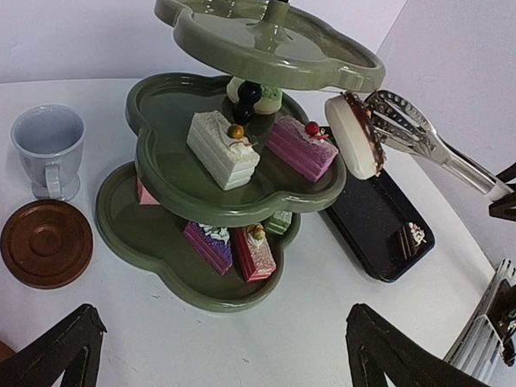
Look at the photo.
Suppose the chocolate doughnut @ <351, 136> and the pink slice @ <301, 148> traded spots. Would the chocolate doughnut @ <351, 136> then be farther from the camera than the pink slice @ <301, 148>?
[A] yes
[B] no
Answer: A
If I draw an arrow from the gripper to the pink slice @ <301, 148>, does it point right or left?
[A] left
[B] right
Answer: B
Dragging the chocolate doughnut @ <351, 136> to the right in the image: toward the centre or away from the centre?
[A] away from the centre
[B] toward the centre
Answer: A
